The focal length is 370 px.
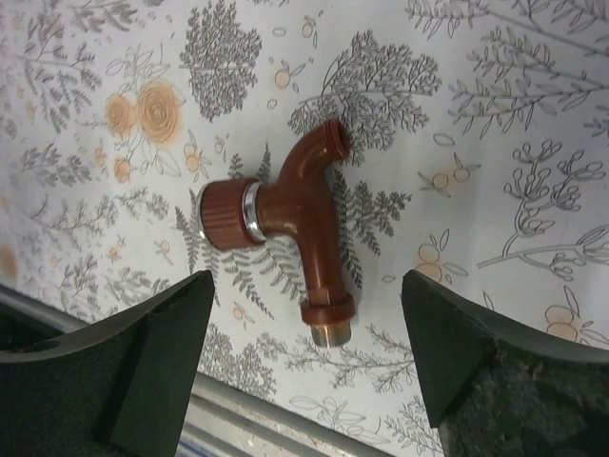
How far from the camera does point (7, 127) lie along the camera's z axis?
0.34 m

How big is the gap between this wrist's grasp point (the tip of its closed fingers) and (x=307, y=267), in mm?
31

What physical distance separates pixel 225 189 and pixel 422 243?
98mm

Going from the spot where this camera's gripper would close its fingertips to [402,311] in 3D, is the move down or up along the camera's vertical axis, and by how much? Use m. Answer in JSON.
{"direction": "down", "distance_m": 0.021}

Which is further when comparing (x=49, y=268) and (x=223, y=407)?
(x=49, y=268)

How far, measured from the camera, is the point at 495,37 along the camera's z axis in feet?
0.47

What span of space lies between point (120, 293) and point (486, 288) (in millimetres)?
271

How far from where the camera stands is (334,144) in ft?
0.54

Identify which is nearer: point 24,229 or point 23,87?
point 23,87

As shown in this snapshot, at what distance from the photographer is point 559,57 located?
13.5 cm

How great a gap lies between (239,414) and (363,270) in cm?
14.9

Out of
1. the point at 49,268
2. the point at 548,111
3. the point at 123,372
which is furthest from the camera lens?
the point at 49,268

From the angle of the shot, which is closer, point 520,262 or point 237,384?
point 520,262

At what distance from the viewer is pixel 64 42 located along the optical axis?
27.4 centimetres

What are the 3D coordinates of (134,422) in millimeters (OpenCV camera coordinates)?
(-39, 43, 84)

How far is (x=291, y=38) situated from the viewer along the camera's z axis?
0.606ft

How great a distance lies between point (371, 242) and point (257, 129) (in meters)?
0.09

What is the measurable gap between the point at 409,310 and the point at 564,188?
0.251 ft

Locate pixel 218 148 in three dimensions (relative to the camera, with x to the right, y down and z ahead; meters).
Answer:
(-0.053, -0.050, 0.221)

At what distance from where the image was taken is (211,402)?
0.891 feet

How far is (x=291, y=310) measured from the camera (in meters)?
0.22

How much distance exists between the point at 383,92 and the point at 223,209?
93 mm

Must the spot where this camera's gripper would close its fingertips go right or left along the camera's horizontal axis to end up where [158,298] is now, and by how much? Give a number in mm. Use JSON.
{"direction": "left", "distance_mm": 44}

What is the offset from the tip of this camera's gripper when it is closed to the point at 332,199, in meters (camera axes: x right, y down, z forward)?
(0.013, -0.035, 0.036)

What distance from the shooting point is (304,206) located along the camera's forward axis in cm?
17.3

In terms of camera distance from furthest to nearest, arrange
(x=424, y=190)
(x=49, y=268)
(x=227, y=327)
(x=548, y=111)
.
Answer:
(x=49, y=268), (x=227, y=327), (x=424, y=190), (x=548, y=111)

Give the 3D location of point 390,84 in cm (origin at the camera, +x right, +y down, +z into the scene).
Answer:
(3.7, -6.6, 16.6)
